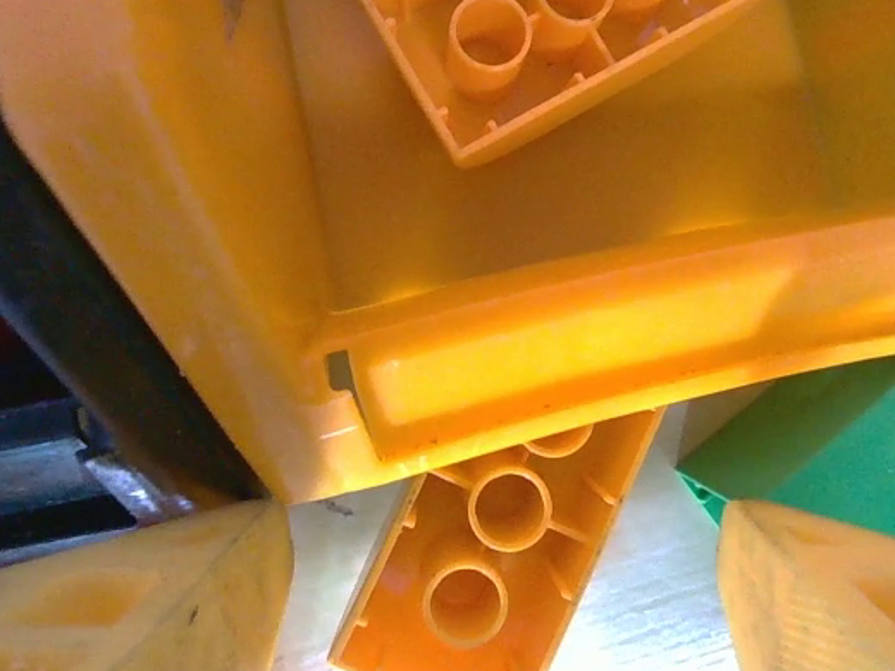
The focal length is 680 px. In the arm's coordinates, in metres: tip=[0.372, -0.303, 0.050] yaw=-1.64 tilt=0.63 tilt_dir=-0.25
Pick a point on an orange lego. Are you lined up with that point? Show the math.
Orange lego: pixel (479, 573)
Spot straight below the gripper: (494, 476)
Gap right in the picture ≈ -0.002 m
Gap up in the picture ≈ -0.015 m
Picture right, in the arm's axes = (cos(yaw), sin(yaw)) = (cos(-1.64), sin(-1.64)) = (-0.069, -0.998)
Picture up, in the arm's axes = (-sin(yaw), cos(yaw)) = (0.998, -0.069)
Move = gap right × picture right + gap up × picture up = -0.002 × (-0.069, -0.998) + (-0.015) × (0.998, -0.069) = (-0.015, 0.003) m
New position = tip + move = (0.372, -0.303) + (-0.015, 0.003) = (0.357, -0.300) m
Length of the move = √((-0.015)² + 0.003²) = 0.015 m
Lined up (within 0.02 m)? 0.015 < 0.02, so yes
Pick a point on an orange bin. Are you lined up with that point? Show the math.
Orange bin: pixel (811, 195)
Spot straight below the gripper: (494, 476)
Gap right in the picture ≈ 0.064 m
Gap up in the picture ≈ 0.052 m
Picture right, in the arm's axes = (cos(yaw), sin(yaw)) = (cos(-1.64), sin(-1.64)) = (-0.069, -0.998)
Picture up, in the arm's axes = (-sin(yaw), cos(yaw)) = (0.998, -0.069)
Move = gap right × picture right + gap up × picture up = 0.064 × (-0.069, -0.998) + 0.052 × (0.998, -0.069) = (0.047, -0.067) m
New position = tip + move = (0.372, -0.303) + (0.047, -0.067) = (0.419, -0.370) m
Length of the move = √(0.047² + (-0.067)²) = 0.082 m
Lined up (within 0.02 m)? 0.082 ≥ 0.02, so no
